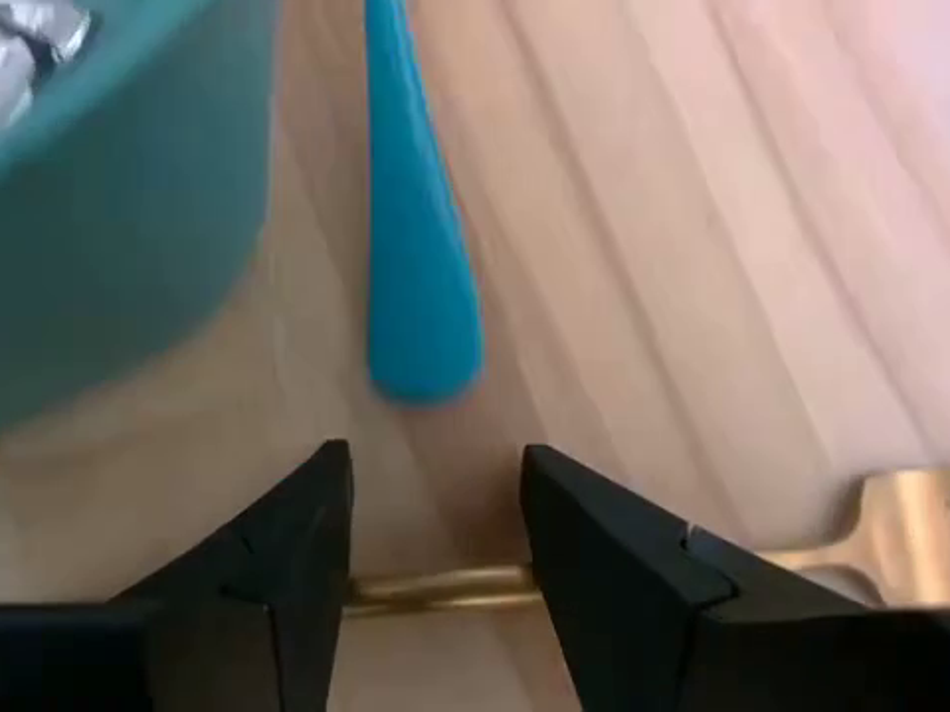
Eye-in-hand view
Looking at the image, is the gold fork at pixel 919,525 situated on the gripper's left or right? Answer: From what I can see, right.
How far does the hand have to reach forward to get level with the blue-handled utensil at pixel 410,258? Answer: Close to 0.5 inches.
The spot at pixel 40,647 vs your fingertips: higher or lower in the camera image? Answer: In the camera image, the spot at pixel 40,647 appears lower than the fingertips.
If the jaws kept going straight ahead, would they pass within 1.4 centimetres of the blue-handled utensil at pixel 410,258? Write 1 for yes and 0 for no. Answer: 0
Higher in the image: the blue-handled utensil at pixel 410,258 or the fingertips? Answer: In the image, the blue-handled utensil at pixel 410,258 appears higher than the fingertips.
